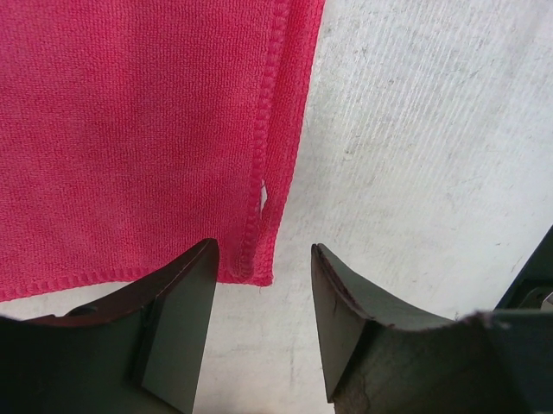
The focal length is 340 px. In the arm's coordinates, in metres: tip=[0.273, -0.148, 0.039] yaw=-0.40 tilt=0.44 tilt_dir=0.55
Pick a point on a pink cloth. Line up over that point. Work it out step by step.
Pink cloth: at (152, 112)
Spot straight below the gripper: (255, 227)
Error right in the image ≈ -0.038 m
Error up in the image ≈ 0.057 m
Image right, in the arm's axes = (cos(yaw), sin(yaw)) = (cos(-0.40), sin(-0.40)) = (0.921, -0.389)
Image up, in the arm's axes = (-sin(yaw), cos(yaw)) = (0.389, 0.921)
Move = error right × image right + error up × image up = -0.038 × (0.921, -0.389) + 0.057 × (0.389, 0.921) = (-0.013, 0.067) m
New position = tip + move = (0.273, -0.148) + (-0.013, 0.067) = (0.260, -0.081) m
Length of the move = √((-0.013)² + 0.067²) = 0.068 m
Lined up before the move (within 0.02 m)? 0.068 ≥ 0.02, so no
